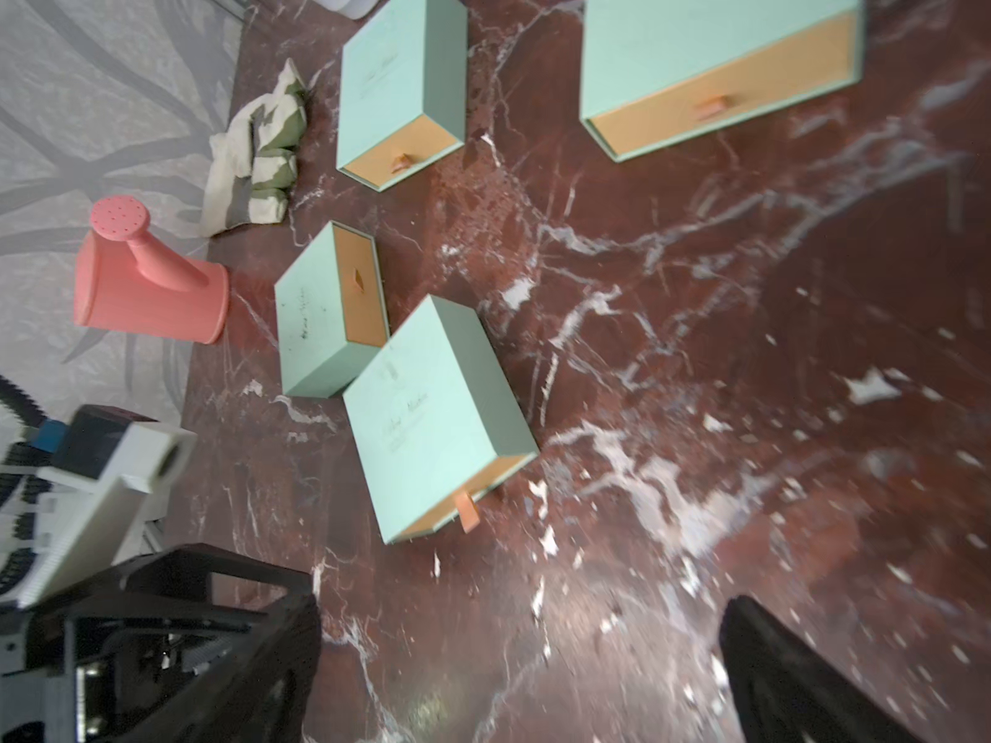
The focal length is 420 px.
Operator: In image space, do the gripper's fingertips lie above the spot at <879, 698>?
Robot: yes
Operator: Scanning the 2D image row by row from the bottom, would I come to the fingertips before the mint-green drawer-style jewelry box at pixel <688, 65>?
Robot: yes
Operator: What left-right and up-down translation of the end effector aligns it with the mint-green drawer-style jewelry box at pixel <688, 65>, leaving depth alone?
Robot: 6.1 cm right / 11.3 cm up
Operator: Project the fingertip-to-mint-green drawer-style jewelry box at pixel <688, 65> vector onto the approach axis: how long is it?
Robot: around 11.9 cm
